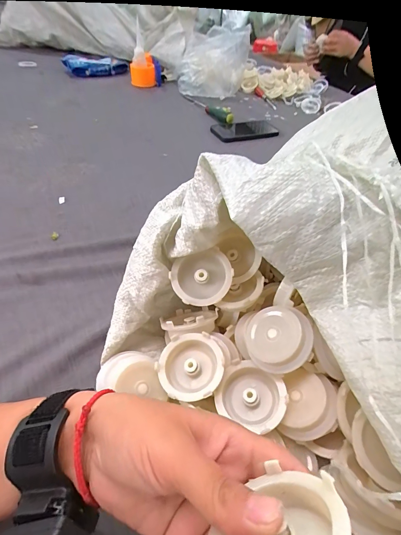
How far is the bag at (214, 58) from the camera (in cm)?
77.2
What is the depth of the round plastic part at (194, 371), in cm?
26.1
